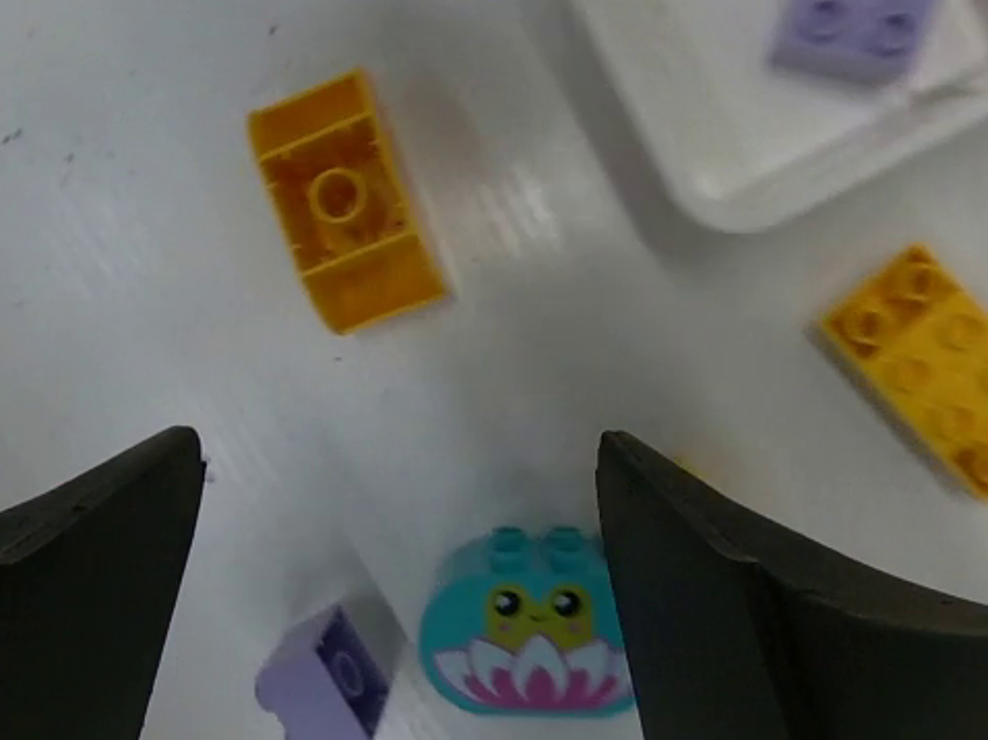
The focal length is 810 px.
Input: Relative to the purple brick at (860, 3), is the gripper positioned on the left or the right in this image?
Output: left
Input: Would moving the gripper ahead by 20 centimetres leave its fingertips short of the purple brick at (860, 3)? Write 1 for yes and 0 for no.
Output: 0
